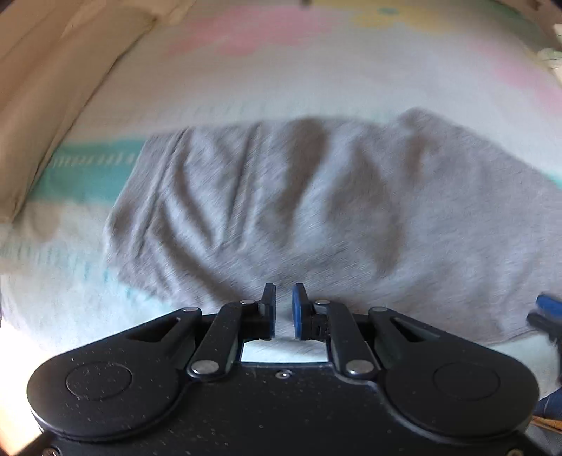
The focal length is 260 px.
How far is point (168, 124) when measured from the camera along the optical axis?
0.291 metres

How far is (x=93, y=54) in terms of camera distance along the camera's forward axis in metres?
0.310

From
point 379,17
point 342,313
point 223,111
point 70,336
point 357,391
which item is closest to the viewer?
point 357,391

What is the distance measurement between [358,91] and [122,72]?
0.418 m

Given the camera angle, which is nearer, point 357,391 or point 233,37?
point 357,391

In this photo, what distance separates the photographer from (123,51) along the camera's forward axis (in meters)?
0.374

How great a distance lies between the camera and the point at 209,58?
1.118 feet

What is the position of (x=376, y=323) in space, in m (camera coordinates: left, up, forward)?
(-0.031, -0.032, 0.084)

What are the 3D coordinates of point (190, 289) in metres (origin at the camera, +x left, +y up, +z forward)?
(0.067, -0.040, 0.175)

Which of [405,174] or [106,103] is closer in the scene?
[405,174]

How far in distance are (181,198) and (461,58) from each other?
0.557 metres

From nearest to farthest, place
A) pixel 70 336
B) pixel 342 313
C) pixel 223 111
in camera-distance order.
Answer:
pixel 342 313 → pixel 70 336 → pixel 223 111

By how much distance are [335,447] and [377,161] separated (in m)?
0.208

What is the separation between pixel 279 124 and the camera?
0.755ft

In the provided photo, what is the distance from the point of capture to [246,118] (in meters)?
0.288

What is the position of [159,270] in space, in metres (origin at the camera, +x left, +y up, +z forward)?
(0.095, -0.029, 0.182)

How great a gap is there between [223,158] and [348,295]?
149 millimetres

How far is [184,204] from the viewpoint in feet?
0.645

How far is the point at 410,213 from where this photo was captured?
0.632ft

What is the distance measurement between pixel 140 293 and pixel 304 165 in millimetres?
170

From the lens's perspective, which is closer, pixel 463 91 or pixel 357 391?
pixel 357 391

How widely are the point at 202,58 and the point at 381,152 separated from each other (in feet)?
1.088

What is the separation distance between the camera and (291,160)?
0.209m
